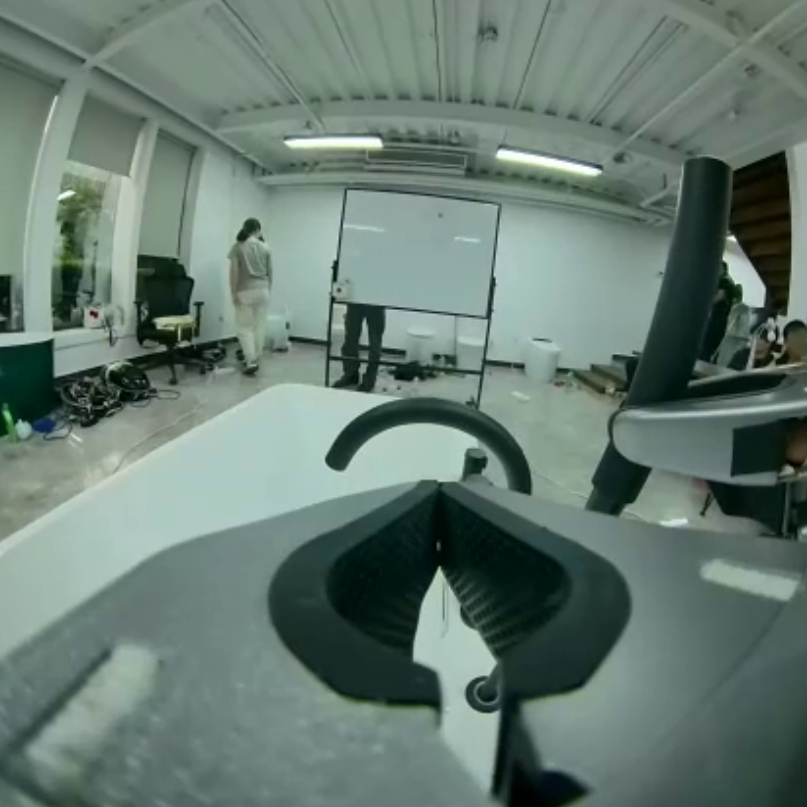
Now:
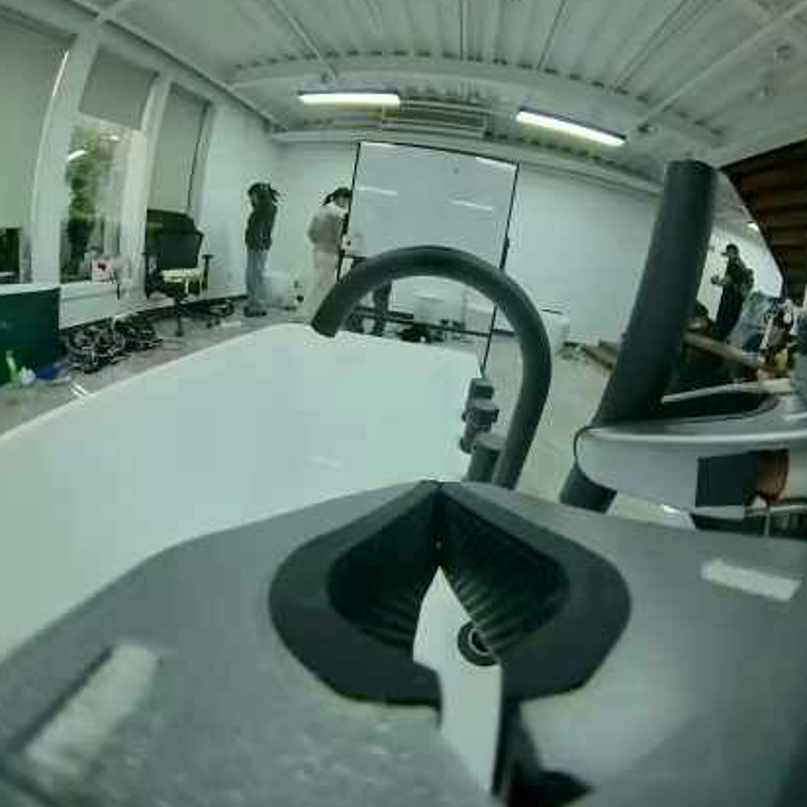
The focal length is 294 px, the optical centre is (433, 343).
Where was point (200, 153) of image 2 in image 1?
[189, 198]
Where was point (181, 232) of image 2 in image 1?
[171, 277]
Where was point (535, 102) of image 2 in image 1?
[513, 139]
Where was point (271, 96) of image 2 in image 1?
[257, 141]
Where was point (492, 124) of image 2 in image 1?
[473, 161]
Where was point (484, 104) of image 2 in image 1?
[464, 143]
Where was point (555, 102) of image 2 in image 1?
[532, 138]
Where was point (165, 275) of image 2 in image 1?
[157, 322]
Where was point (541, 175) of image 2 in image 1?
[523, 208]
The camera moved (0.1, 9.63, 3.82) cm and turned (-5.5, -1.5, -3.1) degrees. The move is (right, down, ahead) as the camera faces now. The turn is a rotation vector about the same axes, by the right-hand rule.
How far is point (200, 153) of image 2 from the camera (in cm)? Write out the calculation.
In image 1: (189, 198)
Lens distortion: too large to triangulate
Estimated depth: about 254.6 cm
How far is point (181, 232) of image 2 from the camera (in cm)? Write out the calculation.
In image 1: (171, 277)
Lens distortion: too large to triangulate
Estimated depth: about 228.8 cm
